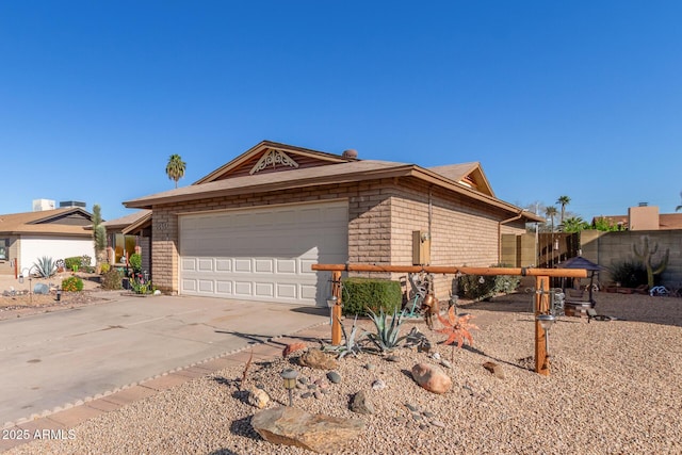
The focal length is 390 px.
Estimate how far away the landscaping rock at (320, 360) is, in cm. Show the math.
Endpoints: (298, 357), (338, 364)
Real span ≈ 40.1 cm
Span in the image = √((338 − 298)² + (364 − 357)²) = 41 px
Depth = focal length × real span / span in the image = 390 × 40.1 / 41 = 381.4 cm
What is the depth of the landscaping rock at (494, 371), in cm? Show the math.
Endpoints: (482, 364), (504, 377)
Real span ≈ 26.1 cm
Span in the image = √((504 − 482)² + (377 − 364)²) = 26 px
Depth = focal length × real span / span in the image = 390 × 26.1 / 26 = 391.5 cm
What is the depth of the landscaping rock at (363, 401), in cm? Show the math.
Endpoints: (348, 405), (373, 405)
Real span ≈ 19.5 cm
Span in the image = 373 − 348 = 25 px
Depth = focal length × real span / span in the image = 390 × 19.5 / 25 = 304.2 cm
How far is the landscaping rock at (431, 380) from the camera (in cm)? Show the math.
Endpoints: (411, 369), (451, 387)
Real span ≈ 39.5 cm
Span in the image = √((451 − 411)² + (387 − 369)²) = 44 px
Depth = focal length × real span / span in the image = 390 × 39.5 / 44 = 350.1 cm
